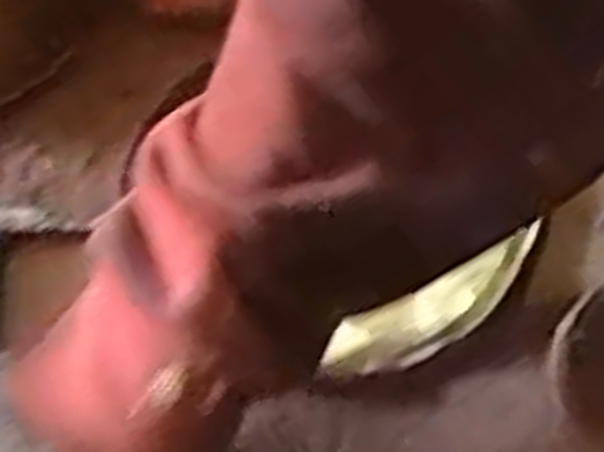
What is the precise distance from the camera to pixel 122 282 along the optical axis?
0.35 metres

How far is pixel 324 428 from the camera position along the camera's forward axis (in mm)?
470

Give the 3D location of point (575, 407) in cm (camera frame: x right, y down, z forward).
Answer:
(10.2, 6.8, 43.7)

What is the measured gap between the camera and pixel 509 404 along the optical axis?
18.70 inches

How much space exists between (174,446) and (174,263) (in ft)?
0.19

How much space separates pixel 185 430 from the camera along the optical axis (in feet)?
1.14

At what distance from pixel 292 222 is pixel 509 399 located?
0.17 m

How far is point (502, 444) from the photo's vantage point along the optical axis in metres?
0.47

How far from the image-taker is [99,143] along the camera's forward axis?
1.773 ft

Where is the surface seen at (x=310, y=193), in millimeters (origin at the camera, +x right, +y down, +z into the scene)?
(2, -10, 347)

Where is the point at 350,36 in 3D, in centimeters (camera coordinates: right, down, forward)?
(1.4, -5.7, 33.7)

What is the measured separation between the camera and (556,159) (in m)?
0.37

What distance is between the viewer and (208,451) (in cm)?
35.7

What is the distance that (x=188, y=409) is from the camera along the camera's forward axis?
34.7 cm
